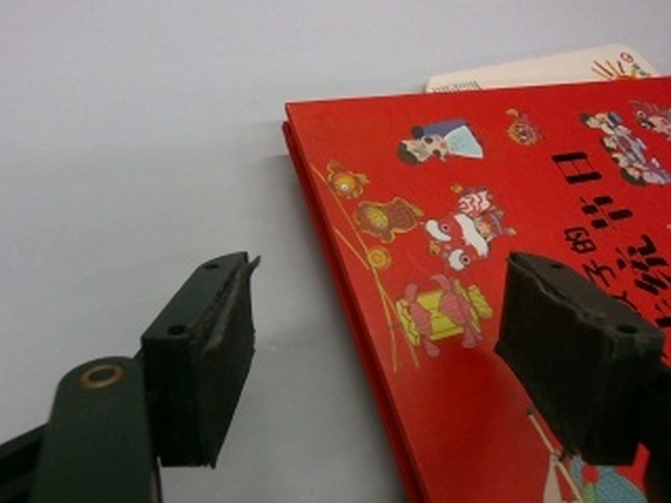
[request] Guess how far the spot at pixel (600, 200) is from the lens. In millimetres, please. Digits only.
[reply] 146
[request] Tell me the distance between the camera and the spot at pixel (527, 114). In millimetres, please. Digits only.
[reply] 161
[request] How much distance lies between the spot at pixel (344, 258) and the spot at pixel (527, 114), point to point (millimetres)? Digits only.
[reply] 103
